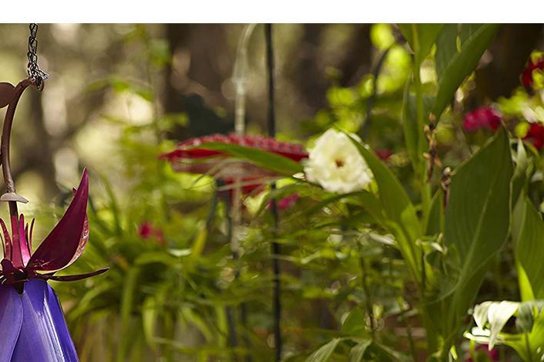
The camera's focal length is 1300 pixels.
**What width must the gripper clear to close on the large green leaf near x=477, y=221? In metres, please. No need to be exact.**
Around 0.1 meters across.

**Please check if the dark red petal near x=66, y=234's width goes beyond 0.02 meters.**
yes

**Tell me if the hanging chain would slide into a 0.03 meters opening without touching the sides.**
yes

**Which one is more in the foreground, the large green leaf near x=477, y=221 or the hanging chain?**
The hanging chain, I think.

